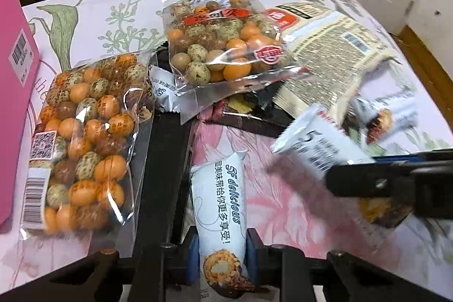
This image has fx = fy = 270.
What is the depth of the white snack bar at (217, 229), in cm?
13.5
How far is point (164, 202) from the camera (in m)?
0.16
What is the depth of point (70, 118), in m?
0.17
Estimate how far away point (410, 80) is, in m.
0.28
